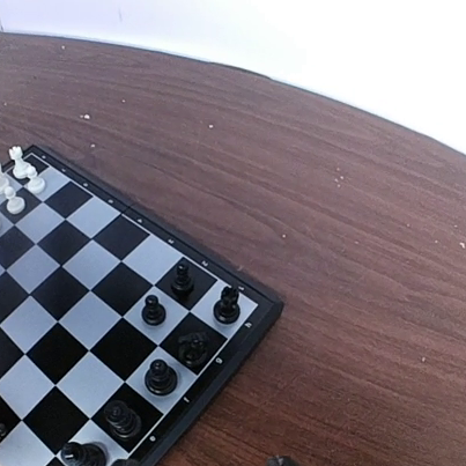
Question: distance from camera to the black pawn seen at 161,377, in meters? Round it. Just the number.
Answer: 0.22

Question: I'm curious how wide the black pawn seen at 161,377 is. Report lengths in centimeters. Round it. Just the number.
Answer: 2

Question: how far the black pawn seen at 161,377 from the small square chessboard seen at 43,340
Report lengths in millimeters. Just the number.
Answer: 85

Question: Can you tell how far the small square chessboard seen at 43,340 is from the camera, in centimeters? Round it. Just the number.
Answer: 24

